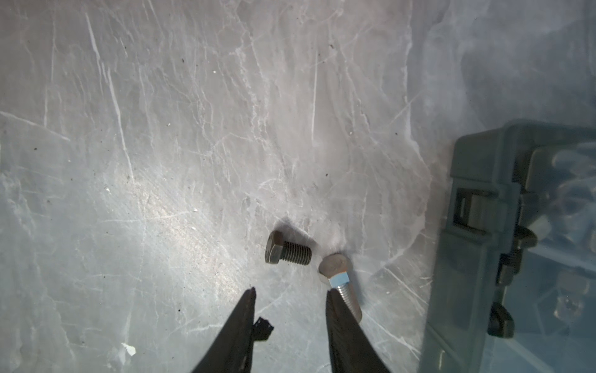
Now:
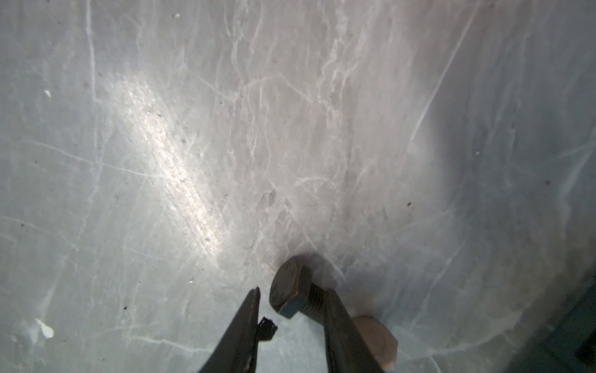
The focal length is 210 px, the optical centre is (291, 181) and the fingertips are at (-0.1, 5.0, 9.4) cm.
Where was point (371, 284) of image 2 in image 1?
[326, 232]
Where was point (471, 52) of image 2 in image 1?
[323, 86]
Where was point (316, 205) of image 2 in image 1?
[275, 196]
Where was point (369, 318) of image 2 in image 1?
[333, 255]
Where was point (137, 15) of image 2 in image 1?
[149, 132]
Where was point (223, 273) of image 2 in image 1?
[234, 260]
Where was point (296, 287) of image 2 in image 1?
[273, 242]
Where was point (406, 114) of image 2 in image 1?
[304, 127]
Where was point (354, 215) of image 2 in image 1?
[299, 193]
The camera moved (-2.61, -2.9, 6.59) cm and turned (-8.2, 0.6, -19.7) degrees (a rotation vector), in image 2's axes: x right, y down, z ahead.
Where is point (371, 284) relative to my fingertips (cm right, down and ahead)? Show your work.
Same point in image 1: (326, 232)
Lens distortion: small
With the camera's turn undone = (326, 232) rotated by (8.2, -0.6, 19.7) degrees = (309, 210)
Shift in y = 210 − 284 = -74 px
Pixels from centre = 210 − 181 = 29 px
Depth = (focal length × move down − pixels from centre × move ahead) / shift = (210 × (-2.9) − 29 × 6.59) / (-74) = (-609 − 191.11) / (-74) = -800.11 / (-74) = 10.8 cm
Right of the camera ≈ 4.1 cm
Down from the camera ≈ 5.0 cm
Offset = (right, down, depth) − fingertips = (4.1, 5.0, 10.8) − (-0.1, 5.0, 9.4) = (4.2, 0.0, 1.4) cm
Would the fingertips close on that exact spot? maybe
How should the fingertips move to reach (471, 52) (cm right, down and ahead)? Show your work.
Same point in image 1: (323, 86)
Lens distortion: small
With the camera's turn undone = (323, 86) rotated by (8.2, -0.6, 19.7) degrees = (361, 66)
Shift in x = 361 − 471 = -110 px
Pixels from centre = 361 − 291 = 70 px
Depth = (focal length × move right − pixels from centre × move ahead) / shift = (210 × (-2.61) − 70 × 6.59) / (-110) = (-548.1 − 461.3) / (-110) = -1009.4 / (-110) = 9.2 cm
Right of the camera ≈ 7.9 cm
Down from the camera ≈ -5.3 cm
Offset = (right, down, depth) − fingertips = (7.9, -5.3, 9.2) − (-0.1, 5.0, 9.4) = (8.0, -10.3, -0.2) cm
Would the fingertips close on that exact spot? no
